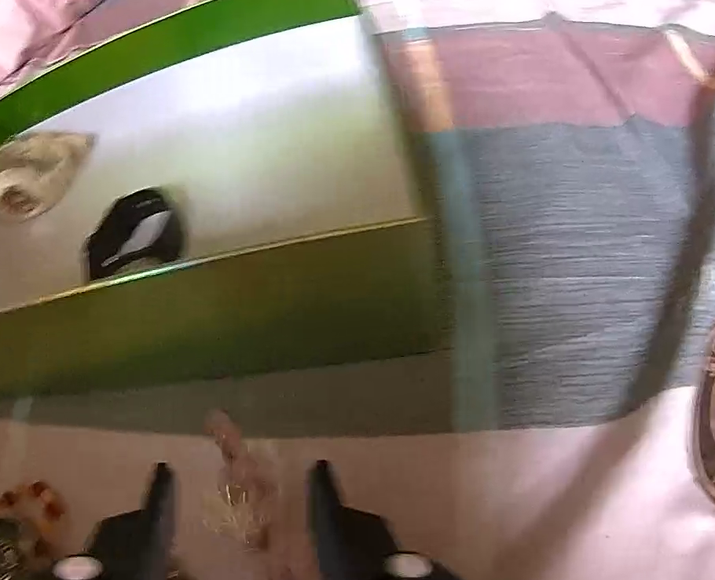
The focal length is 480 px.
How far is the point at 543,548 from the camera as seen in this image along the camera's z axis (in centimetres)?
13.4

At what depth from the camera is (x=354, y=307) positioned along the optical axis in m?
0.150

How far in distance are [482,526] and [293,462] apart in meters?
0.071

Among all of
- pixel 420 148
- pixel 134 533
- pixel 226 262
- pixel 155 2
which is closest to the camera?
pixel 134 533

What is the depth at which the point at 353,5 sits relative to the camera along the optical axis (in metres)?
0.252

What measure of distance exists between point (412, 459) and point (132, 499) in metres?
0.110

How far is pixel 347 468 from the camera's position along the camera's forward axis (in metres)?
0.160

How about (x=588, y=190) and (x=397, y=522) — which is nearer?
(x=397, y=522)

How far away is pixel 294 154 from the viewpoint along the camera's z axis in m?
0.254

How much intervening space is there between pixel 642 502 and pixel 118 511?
0.648ft

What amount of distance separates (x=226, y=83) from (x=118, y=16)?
0.364 metres

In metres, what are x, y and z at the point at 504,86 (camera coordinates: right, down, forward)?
(0.091, -0.119, 0.259)

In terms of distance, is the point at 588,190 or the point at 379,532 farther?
the point at 588,190

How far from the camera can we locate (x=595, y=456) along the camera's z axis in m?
0.148

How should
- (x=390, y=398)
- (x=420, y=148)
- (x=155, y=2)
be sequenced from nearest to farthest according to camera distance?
(x=390, y=398) → (x=420, y=148) → (x=155, y=2)

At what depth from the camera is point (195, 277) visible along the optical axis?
12.9 centimetres

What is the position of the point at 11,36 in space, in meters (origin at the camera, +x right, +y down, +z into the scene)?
(-0.426, -0.366, 0.461)

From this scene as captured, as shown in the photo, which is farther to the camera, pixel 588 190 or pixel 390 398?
pixel 588 190

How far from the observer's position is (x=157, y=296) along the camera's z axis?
0.134 metres

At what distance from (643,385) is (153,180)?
0.271m

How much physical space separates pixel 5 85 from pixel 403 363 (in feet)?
2.064

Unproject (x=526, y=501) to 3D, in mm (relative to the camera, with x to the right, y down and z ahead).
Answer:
(60, 67, 145)

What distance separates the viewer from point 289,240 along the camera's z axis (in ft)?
0.401
